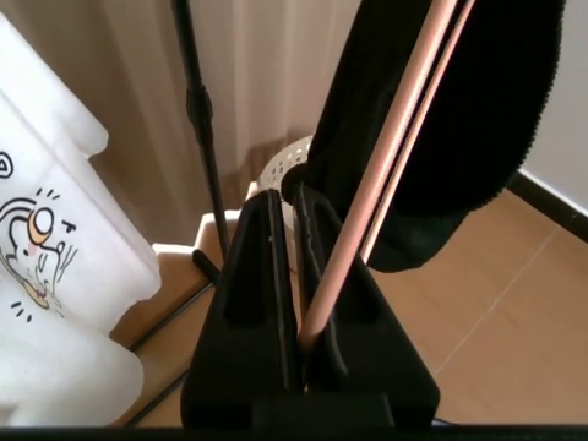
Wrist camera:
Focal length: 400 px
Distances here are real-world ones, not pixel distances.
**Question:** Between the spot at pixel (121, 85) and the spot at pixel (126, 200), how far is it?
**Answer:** approx. 376 millimetres

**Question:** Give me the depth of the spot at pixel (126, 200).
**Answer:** approx. 992 millimetres

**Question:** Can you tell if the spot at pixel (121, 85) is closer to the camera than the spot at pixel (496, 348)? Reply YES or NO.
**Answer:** YES

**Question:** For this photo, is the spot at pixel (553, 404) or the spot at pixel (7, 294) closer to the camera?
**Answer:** the spot at pixel (7, 294)

